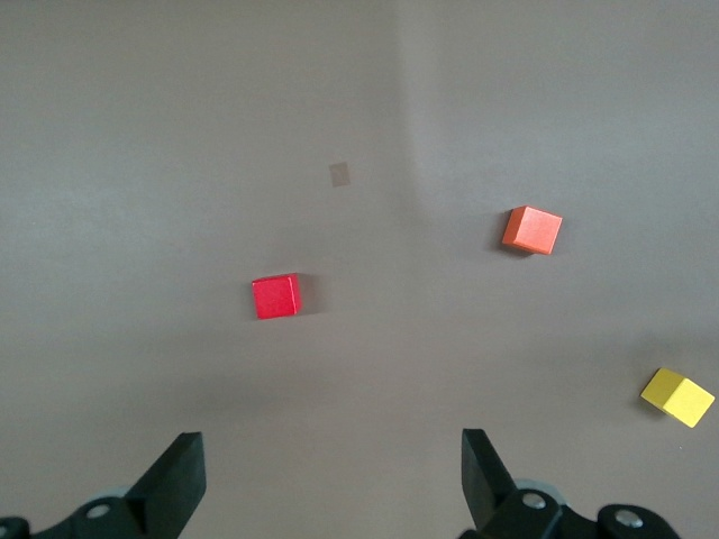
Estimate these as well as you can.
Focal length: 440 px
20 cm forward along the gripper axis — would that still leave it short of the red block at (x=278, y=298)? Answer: yes
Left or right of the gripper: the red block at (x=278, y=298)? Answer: left
